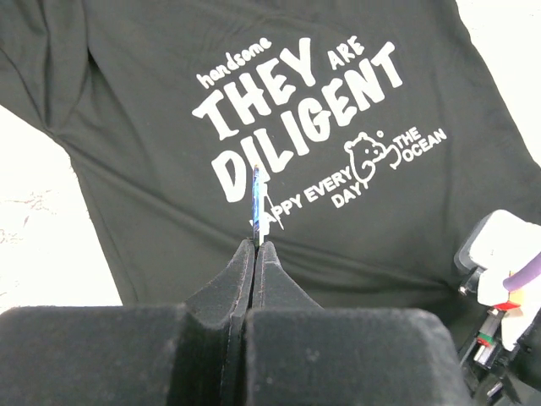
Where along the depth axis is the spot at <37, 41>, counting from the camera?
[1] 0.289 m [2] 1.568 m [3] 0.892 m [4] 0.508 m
1

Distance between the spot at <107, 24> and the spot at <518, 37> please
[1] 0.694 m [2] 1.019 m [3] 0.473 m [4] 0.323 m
3

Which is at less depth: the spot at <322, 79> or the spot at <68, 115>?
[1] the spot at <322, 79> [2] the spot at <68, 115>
2

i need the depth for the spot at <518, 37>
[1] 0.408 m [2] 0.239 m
1

